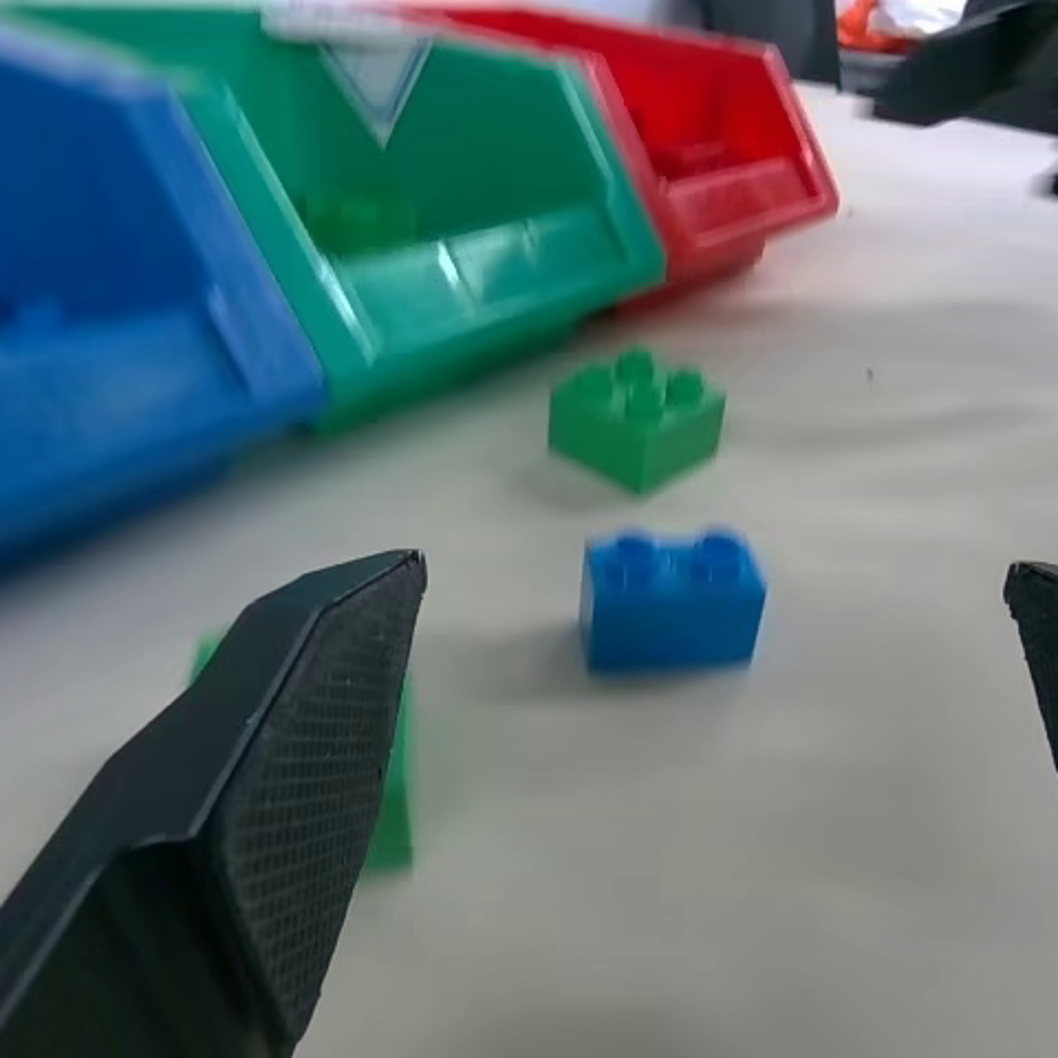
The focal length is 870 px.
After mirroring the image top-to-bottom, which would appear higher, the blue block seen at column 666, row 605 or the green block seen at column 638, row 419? the blue block
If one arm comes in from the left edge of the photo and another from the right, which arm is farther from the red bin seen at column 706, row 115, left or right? left
